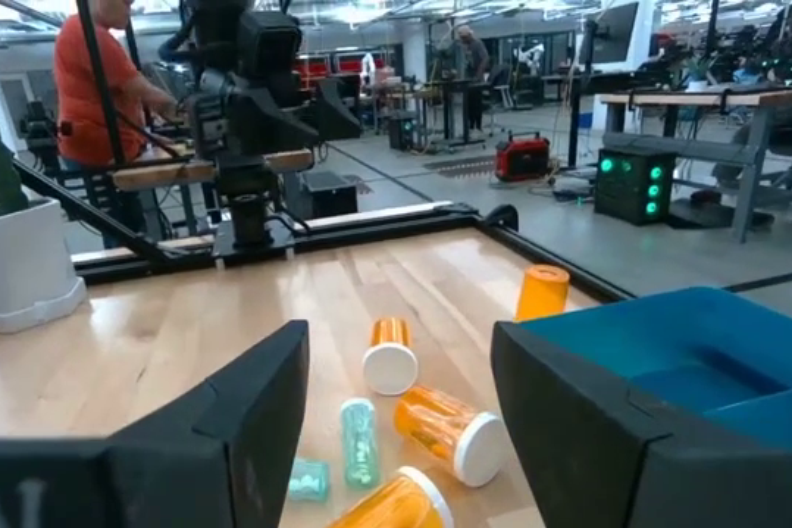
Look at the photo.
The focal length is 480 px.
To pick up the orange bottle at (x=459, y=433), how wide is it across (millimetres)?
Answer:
39 mm
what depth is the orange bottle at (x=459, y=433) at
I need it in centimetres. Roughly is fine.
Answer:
30 cm
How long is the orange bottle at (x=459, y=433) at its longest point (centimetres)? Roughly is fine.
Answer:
8 cm
